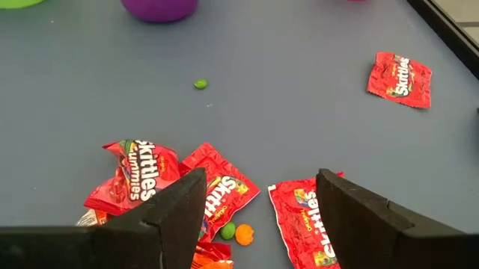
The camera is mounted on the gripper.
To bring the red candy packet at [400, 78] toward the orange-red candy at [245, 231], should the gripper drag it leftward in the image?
Yes.
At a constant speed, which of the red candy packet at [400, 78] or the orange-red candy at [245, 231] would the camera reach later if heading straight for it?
The red candy packet.
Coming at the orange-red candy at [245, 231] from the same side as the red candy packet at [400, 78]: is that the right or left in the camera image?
Right.
